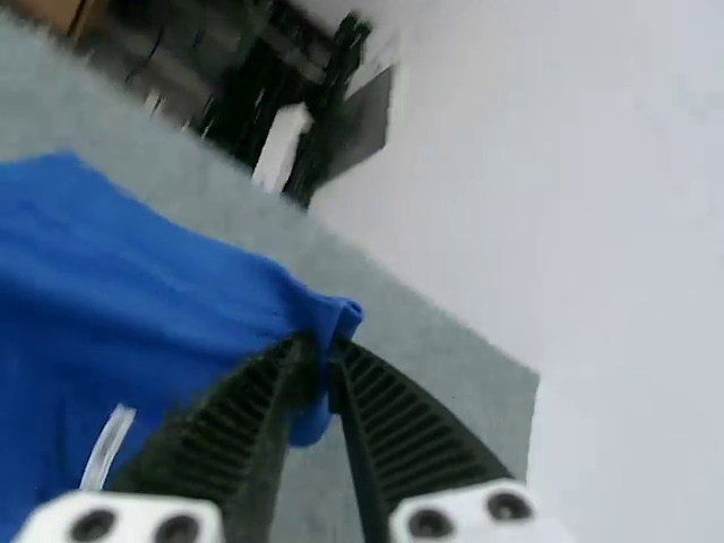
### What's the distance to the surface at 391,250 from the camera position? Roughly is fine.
Approximately 757 millimeters.

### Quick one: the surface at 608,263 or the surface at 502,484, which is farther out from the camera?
The surface at 608,263 is the more distant one.

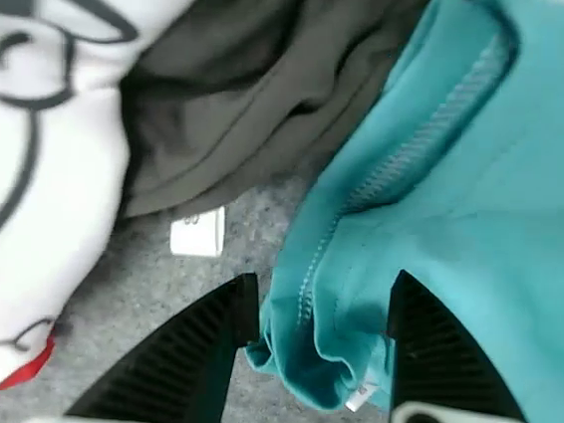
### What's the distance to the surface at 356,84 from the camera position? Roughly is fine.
Approximately 90 millimeters.

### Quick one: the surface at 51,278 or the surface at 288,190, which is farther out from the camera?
The surface at 288,190 is the more distant one.

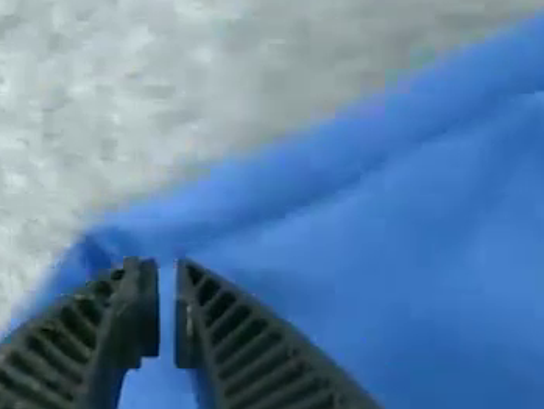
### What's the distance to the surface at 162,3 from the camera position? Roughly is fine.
Approximately 164 millimeters.

